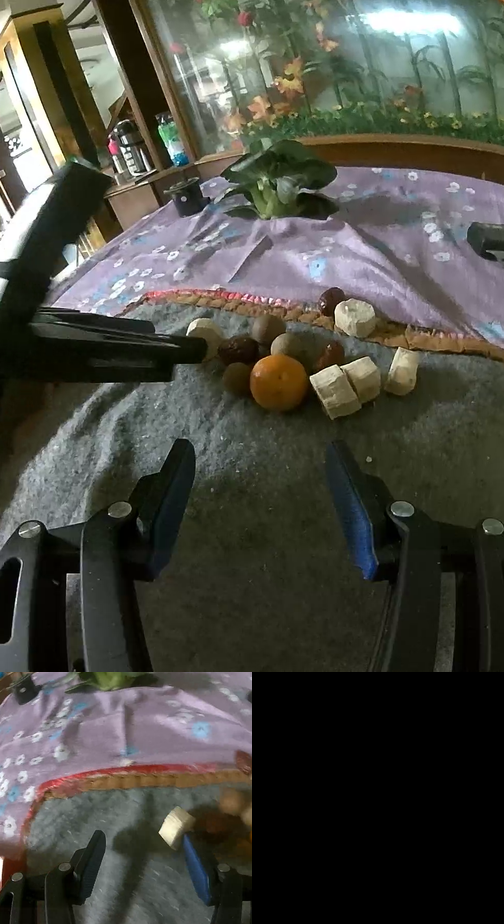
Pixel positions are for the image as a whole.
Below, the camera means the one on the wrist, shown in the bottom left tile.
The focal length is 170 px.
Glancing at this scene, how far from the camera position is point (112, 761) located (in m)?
0.17

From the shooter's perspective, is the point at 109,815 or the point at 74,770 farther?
the point at 74,770

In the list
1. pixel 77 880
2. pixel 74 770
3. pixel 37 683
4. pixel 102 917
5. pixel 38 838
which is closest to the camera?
pixel 77 880

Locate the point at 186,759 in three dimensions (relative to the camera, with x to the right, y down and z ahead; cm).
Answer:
(6.0, -3.8, 15.8)

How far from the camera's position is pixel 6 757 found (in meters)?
0.22

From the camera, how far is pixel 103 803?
14.6 centimetres

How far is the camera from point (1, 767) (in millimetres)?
208

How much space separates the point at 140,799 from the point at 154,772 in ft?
0.10

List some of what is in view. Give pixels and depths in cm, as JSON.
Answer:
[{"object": "pale chunk", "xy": [176, 827], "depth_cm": 11.0}]

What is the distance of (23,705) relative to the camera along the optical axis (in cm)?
29.8

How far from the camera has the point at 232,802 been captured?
114mm

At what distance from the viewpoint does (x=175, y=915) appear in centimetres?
10.1

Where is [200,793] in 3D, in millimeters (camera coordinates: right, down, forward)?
(67, -4, 141)

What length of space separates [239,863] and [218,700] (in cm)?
25.0

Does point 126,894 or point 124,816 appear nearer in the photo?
point 126,894

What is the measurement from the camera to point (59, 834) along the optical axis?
0.460ft

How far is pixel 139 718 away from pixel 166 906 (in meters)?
0.21

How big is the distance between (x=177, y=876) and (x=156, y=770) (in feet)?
0.31
